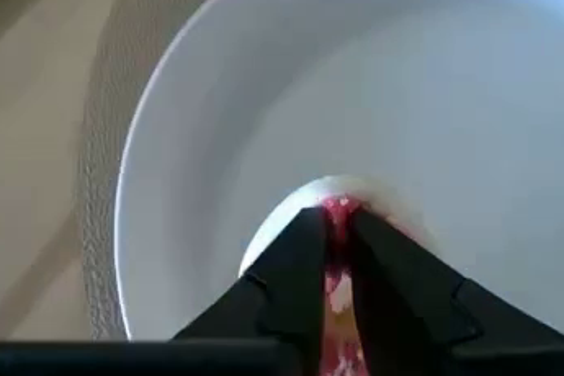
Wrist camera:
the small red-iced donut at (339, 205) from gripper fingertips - 0.007 m
